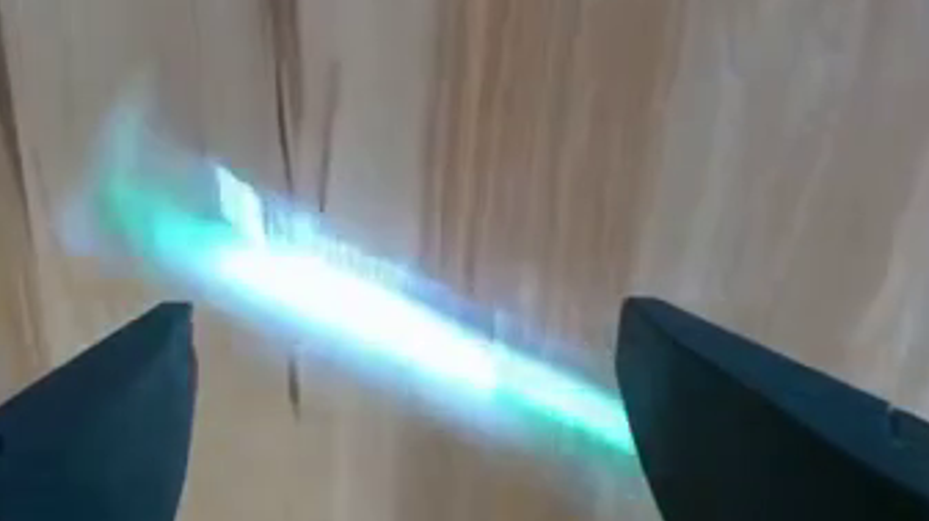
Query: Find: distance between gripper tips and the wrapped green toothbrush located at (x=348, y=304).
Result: The wrapped green toothbrush located at (x=348, y=304) is located 14 millimeters from the end effector's fingertips.
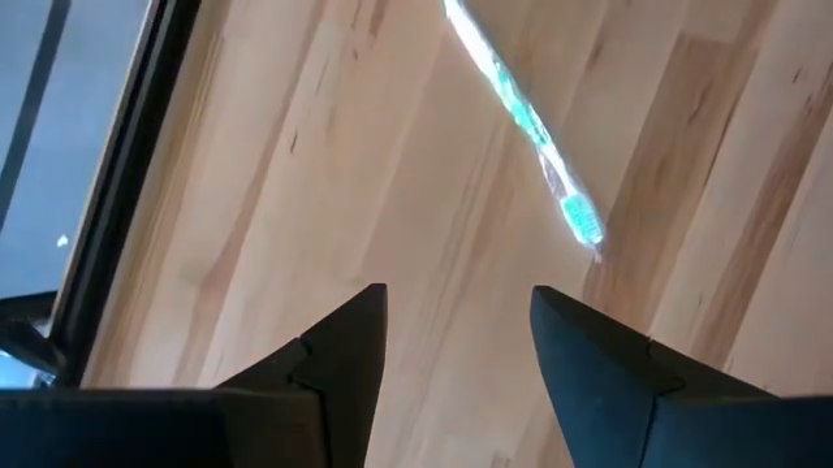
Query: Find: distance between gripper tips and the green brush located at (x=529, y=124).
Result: The green brush located at (x=529, y=124) is located 186 millimeters from the end effector's fingertips.
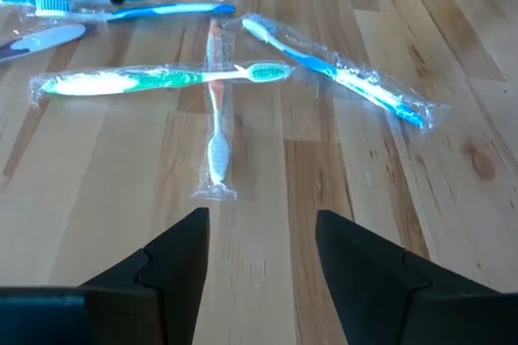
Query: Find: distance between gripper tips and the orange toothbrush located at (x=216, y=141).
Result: The orange toothbrush located at (x=216, y=141) is located 115 millimeters from the end effector's fingertips.
